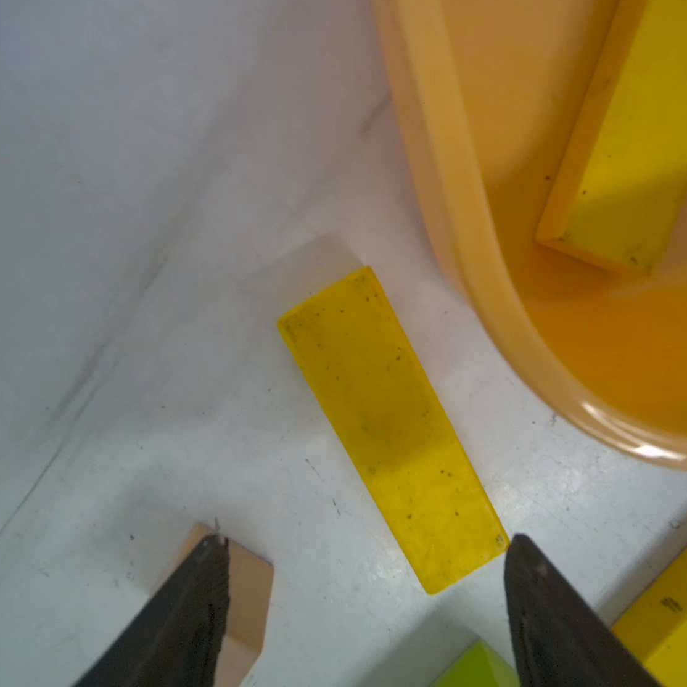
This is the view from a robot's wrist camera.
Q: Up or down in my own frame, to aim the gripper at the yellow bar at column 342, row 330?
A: Up.
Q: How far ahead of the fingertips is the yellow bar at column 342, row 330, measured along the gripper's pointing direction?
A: Roughly 4 cm.
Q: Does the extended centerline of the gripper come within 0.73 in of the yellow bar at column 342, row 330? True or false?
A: False.
